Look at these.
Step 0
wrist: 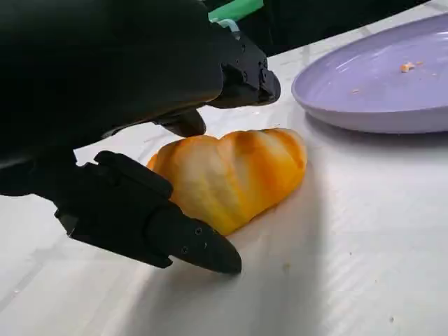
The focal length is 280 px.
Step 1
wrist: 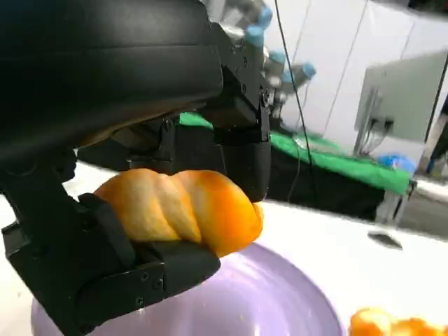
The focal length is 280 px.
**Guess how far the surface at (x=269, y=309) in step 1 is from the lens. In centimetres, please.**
22.3 cm

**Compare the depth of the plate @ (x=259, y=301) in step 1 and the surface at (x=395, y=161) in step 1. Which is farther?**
the surface at (x=395, y=161) in step 1

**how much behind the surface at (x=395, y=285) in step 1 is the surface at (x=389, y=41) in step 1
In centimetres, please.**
165.7 cm

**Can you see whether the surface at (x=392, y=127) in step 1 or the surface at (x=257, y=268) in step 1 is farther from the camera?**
the surface at (x=392, y=127) in step 1

